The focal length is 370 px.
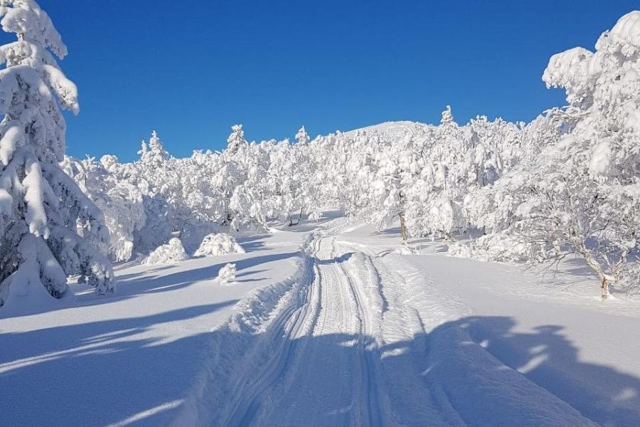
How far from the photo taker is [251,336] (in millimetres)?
9203

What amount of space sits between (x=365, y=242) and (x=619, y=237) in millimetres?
25087

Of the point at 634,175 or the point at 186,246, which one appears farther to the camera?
the point at 186,246

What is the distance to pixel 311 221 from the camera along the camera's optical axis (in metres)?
64.3

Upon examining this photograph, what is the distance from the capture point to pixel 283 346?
29.1 feet

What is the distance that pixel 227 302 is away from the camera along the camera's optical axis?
11805 millimetres

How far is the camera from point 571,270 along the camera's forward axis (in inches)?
789

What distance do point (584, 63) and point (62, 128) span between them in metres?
19.0

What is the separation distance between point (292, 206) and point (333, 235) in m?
12.5

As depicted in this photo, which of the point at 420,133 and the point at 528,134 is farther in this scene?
the point at 420,133

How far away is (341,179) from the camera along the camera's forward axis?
60969mm

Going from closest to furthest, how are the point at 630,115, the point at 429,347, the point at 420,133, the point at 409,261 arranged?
the point at 429,347 < the point at 630,115 < the point at 409,261 < the point at 420,133

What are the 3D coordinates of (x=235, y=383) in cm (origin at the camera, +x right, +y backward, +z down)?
(-155, -684, 312)

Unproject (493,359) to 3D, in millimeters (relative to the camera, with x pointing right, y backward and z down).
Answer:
(3772, -8094, 3183)

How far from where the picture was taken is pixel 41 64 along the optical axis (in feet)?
41.6

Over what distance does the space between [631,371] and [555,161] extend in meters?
8.60

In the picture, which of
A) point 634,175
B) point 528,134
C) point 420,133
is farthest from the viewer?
point 420,133

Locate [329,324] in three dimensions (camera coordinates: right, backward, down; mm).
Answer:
(277, -10734, 3195)

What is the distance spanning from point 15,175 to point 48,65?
419 centimetres

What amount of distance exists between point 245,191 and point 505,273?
115 ft

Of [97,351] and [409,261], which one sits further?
[409,261]

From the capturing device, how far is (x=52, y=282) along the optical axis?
39.9 feet

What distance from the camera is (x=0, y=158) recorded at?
442 inches
